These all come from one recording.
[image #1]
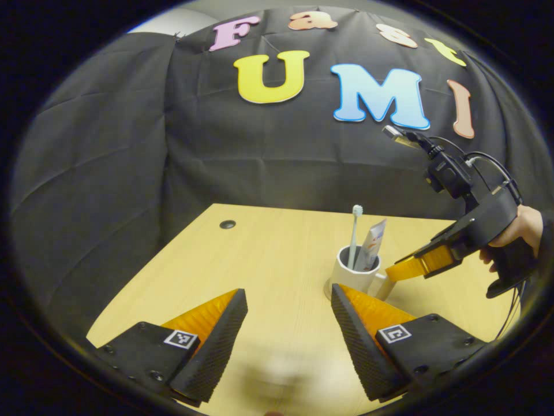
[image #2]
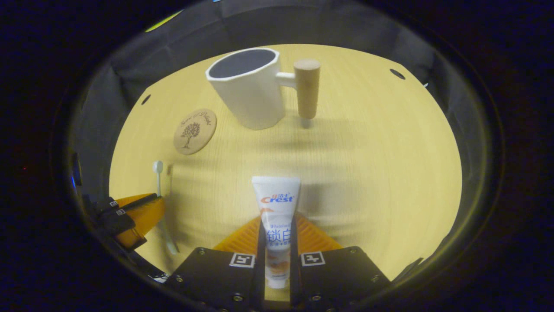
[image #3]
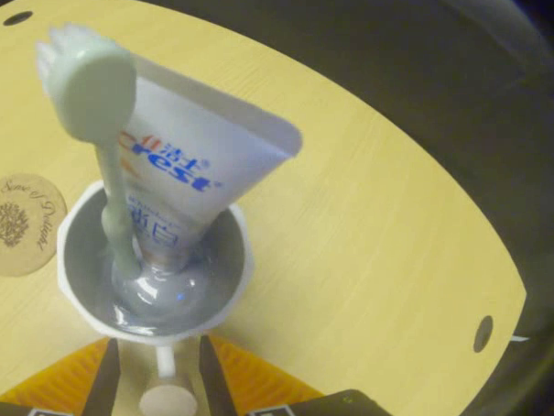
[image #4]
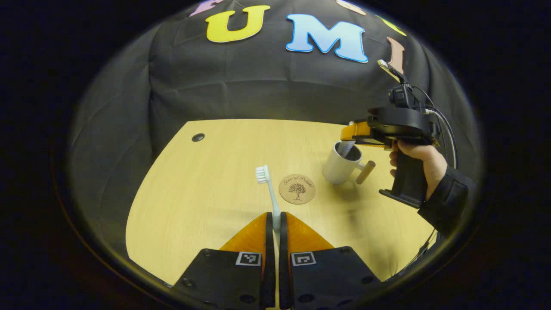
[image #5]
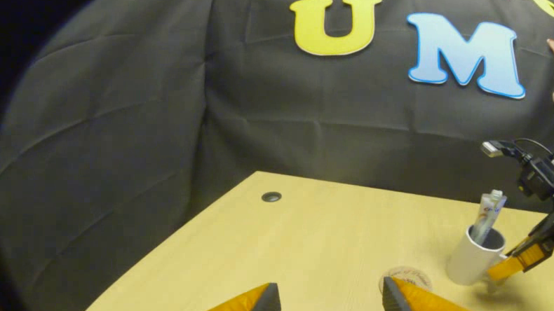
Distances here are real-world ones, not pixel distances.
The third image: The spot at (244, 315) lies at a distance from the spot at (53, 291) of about 0.146 metres.
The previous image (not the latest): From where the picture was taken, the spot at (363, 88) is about 0.467 metres away.
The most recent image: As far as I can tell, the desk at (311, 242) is 0.425 metres from the camera.
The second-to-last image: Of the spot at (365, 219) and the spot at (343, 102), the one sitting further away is the spot at (343, 102).
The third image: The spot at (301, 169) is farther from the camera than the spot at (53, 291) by 0.113 metres.
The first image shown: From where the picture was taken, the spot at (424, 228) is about 0.537 metres away.
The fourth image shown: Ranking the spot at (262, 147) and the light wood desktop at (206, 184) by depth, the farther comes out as the spot at (262, 147).
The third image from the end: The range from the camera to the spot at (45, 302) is 0.154 metres.
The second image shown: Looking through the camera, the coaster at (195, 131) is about 0.206 metres away.
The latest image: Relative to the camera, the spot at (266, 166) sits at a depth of 0.856 metres.
